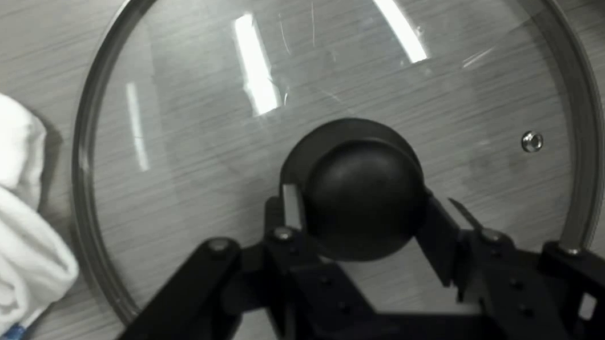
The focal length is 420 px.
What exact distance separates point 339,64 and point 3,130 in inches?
6.09

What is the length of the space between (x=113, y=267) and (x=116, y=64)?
0.100 m

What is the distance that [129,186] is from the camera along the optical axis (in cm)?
20.1

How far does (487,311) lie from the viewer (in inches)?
3.80

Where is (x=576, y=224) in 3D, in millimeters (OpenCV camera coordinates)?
(136, 27, 216)

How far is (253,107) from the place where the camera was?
0.199 metres

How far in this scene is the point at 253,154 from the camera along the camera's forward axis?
0.202m

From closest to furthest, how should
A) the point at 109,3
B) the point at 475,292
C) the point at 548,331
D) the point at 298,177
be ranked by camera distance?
the point at 548,331 → the point at 475,292 → the point at 298,177 → the point at 109,3

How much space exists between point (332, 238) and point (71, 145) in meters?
0.130

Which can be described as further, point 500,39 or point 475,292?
point 500,39

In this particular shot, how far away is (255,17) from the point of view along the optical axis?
0.193 metres

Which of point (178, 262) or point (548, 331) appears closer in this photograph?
point (548, 331)

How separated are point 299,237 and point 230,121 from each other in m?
0.092

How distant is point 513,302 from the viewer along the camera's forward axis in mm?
93

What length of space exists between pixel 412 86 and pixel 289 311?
0.441ft

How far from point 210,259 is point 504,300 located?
71 mm

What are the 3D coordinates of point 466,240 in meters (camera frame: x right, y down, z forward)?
(0.050, 0.022, 0.132)

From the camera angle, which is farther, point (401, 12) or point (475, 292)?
point (401, 12)

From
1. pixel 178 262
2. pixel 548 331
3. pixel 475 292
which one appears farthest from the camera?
pixel 178 262

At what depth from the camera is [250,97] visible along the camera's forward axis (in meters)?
0.198

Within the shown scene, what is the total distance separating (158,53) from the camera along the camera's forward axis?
0.630 ft

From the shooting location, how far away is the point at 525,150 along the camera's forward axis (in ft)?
0.695

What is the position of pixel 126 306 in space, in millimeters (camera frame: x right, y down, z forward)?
(-89, 69, 208)
